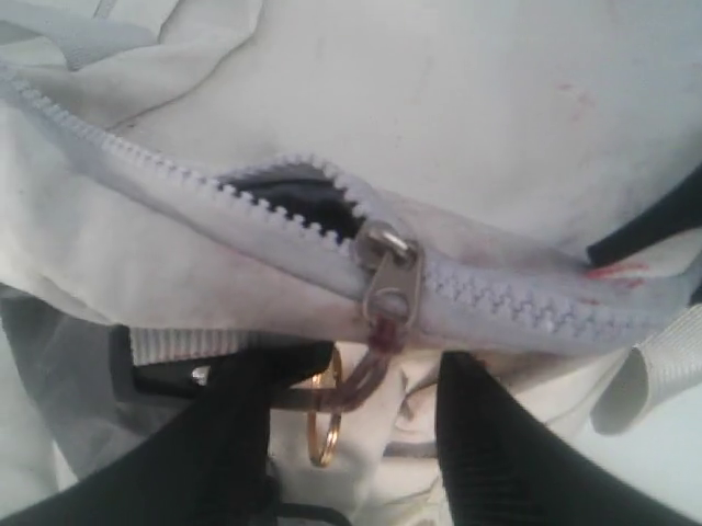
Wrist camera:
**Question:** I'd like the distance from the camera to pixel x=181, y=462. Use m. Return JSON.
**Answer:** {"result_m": 0.073}

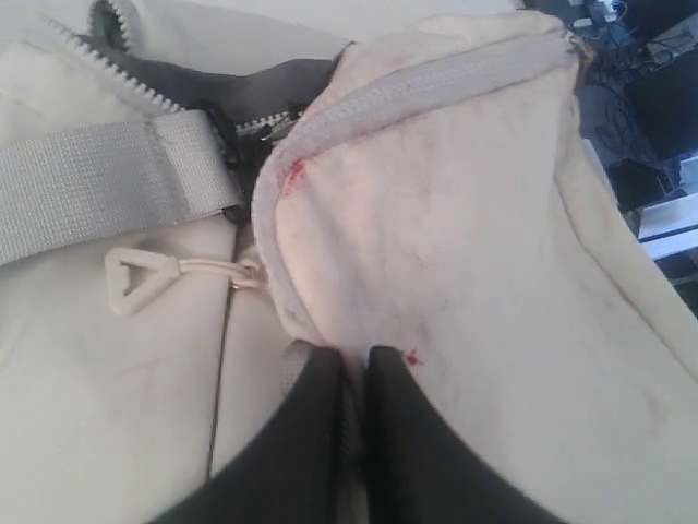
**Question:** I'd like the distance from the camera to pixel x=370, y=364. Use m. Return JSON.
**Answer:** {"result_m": 0.108}

